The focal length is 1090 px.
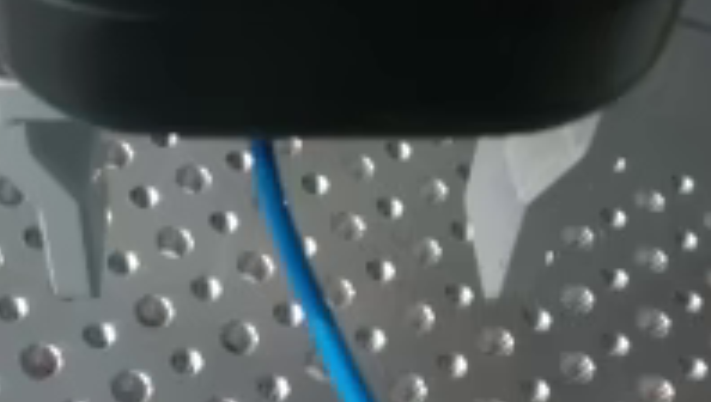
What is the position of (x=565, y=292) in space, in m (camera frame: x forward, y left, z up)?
(0.283, -0.052, -0.023)

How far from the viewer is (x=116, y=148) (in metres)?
0.263

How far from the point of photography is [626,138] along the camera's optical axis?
1.053 ft

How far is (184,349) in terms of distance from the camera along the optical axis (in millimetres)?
237

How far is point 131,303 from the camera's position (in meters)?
0.238

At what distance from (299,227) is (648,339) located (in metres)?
0.090

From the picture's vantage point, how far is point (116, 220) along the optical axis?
25.0cm

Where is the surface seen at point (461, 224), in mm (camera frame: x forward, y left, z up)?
(284, -27, -6)

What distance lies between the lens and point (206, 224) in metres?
0.257

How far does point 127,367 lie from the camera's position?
229 millimetres

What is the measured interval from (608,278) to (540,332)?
3.1 cm

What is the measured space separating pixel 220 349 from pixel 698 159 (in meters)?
0.158

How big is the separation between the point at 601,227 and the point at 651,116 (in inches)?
1.95

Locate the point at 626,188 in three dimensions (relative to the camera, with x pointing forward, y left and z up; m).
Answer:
(0.309, -0.073, 0.003)

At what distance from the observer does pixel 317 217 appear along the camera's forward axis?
27.0 cm

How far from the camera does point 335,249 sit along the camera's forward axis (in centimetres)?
26.5
